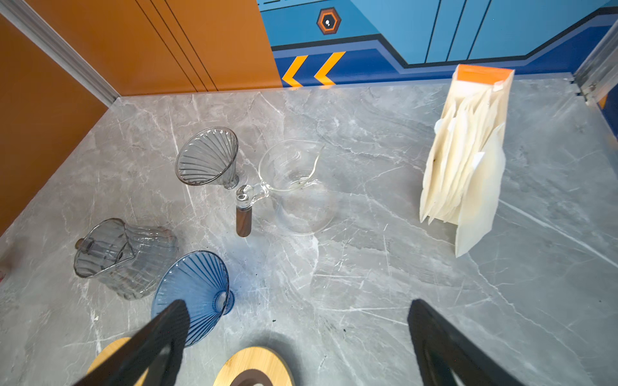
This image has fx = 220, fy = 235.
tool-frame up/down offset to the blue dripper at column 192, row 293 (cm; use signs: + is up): -16
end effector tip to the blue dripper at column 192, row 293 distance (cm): 26
